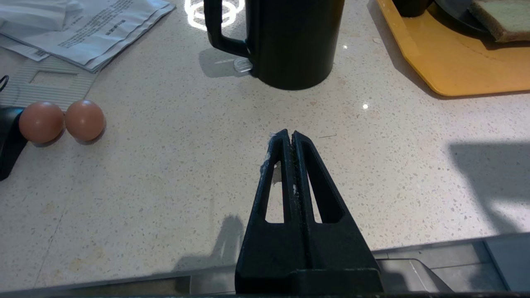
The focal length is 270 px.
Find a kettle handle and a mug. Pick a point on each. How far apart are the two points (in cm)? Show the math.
Kettle handle: at (229, 44), depth: about 36.0 cm
Mug: at (287, 46), depth: about 34.1 cm
Offset across the image: about 7.8 cm
Depth offset = 36.0 - 34.1 = 1.9 cm
Straight-line distance = sqrt(offset across the image^2 + depth offset^2) = sqrt(7.8^2 + 1.9^2) = 8.0 cm
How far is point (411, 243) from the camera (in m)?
0.290
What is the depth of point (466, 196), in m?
0.315
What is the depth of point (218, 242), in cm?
29.6
